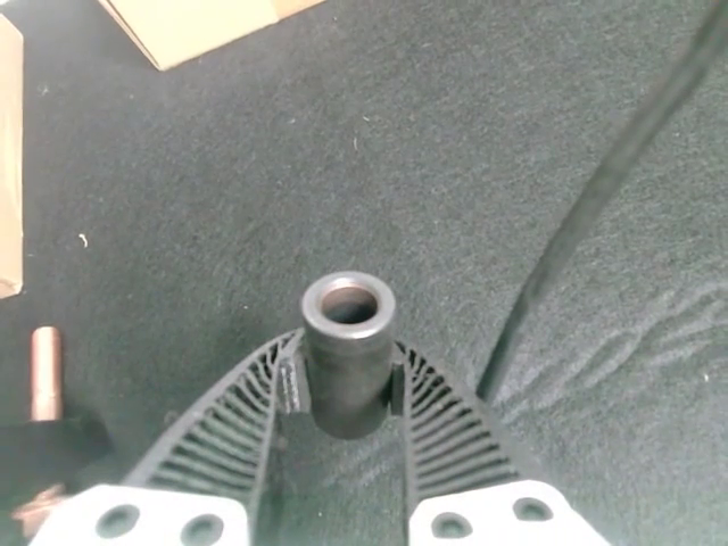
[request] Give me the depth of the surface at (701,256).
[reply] approx. 0.165 m
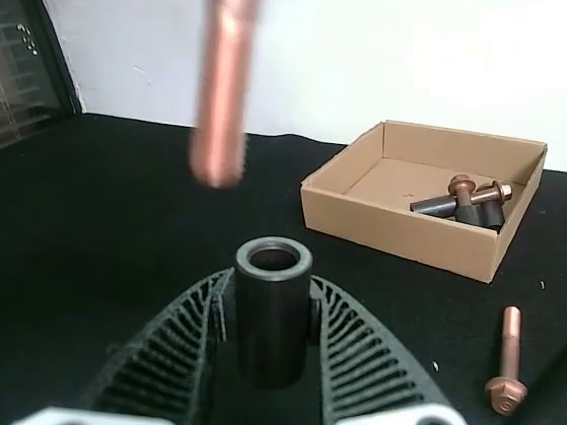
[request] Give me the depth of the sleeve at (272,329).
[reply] approx. 0.119 m
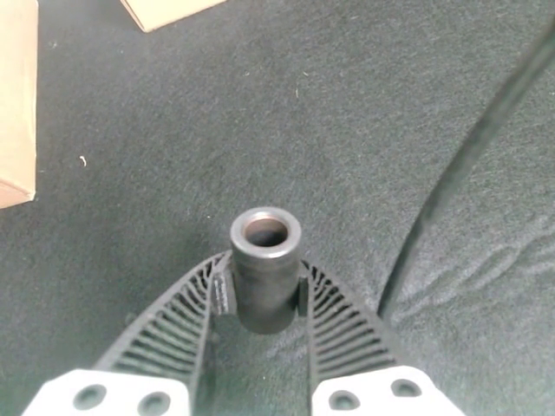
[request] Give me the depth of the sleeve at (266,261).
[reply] approx. 0.103 m
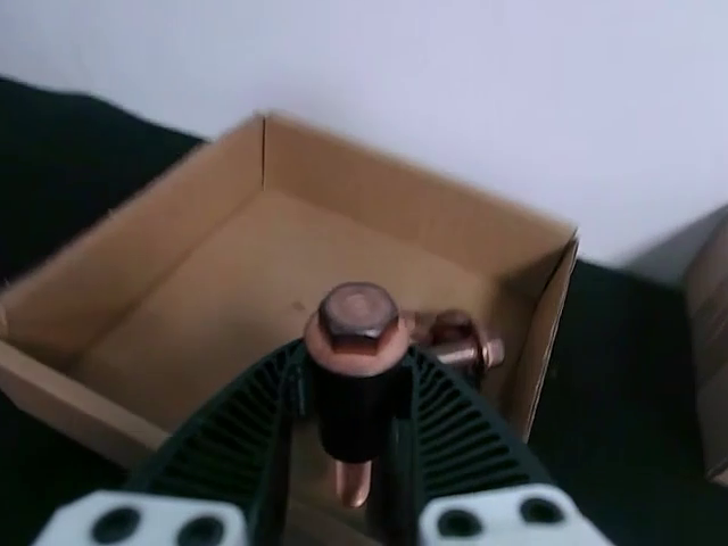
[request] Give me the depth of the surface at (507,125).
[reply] approx. 0.247 m
